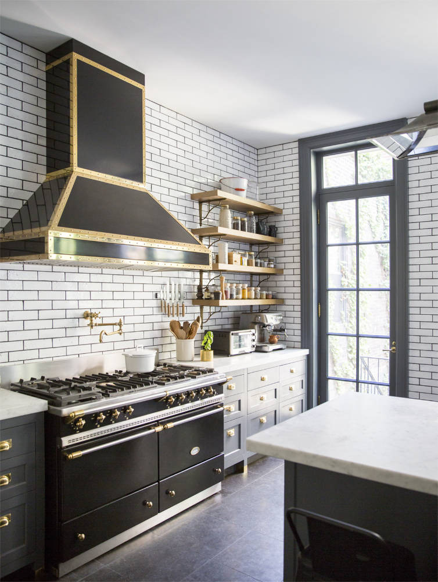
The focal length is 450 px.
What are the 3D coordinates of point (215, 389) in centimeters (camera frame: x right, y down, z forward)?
(-3, 76, 350)

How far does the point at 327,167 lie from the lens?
510 cm

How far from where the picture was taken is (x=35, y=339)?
3027 millimetres

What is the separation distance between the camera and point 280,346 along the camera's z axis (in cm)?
488

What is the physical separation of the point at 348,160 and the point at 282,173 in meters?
0.75

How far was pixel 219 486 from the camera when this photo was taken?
3.56 metres

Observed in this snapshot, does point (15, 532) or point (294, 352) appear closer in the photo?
point (15, 532)

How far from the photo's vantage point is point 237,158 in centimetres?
512

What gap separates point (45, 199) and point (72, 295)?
0.76 meters

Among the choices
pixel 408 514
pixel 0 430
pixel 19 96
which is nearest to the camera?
pixel 408 514

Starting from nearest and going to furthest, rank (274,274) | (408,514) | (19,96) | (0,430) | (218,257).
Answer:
(408,514)
(0,430)
(19,96)
(218,257)
(274,274)

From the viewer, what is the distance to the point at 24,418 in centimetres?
239

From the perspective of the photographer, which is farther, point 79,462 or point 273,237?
point 273,237

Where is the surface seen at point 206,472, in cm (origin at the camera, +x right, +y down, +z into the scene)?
(-9, 136, 338)

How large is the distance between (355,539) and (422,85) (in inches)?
144

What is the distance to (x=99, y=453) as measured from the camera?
2621 millimetres

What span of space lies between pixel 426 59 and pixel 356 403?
2.59 metres

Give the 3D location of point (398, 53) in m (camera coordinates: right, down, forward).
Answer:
(1.29, -1.70, 3.24)

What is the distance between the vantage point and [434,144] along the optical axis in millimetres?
2201

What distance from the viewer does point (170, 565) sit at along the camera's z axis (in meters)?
2.60

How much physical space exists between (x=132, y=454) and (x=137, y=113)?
2.46 metres

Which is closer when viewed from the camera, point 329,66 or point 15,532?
point 15,532

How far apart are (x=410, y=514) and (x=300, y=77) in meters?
3.18
